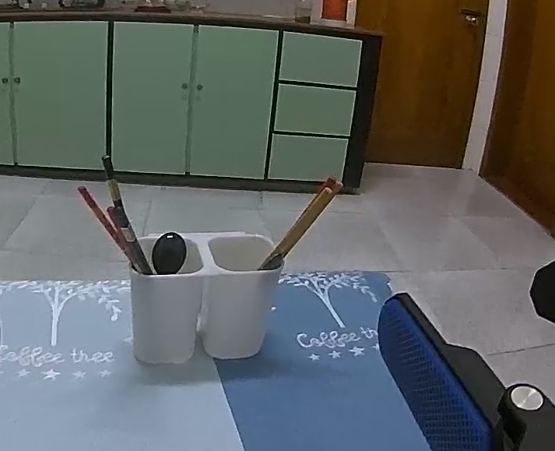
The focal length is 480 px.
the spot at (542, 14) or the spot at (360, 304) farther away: The spot at (542, 14)
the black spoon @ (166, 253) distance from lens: 0.49 m
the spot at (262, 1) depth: 2.35 m
